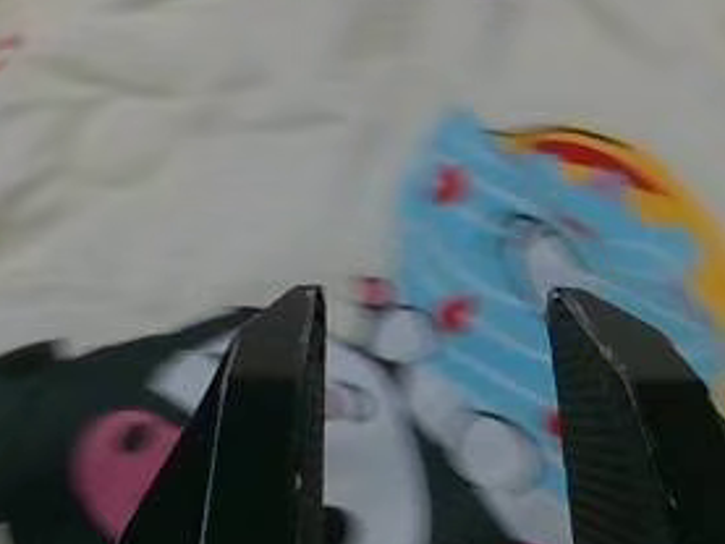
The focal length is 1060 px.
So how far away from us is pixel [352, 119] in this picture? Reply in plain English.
I'd estimate 0.403 meters.
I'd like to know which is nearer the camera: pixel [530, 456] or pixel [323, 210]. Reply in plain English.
Pixel [530, 456] sits closer.
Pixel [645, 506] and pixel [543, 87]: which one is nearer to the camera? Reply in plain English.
That's pixel [645, 506].
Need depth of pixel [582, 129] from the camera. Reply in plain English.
Approximately 0.383 meters.
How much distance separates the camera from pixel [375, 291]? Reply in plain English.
Depth: 0.374 meters.
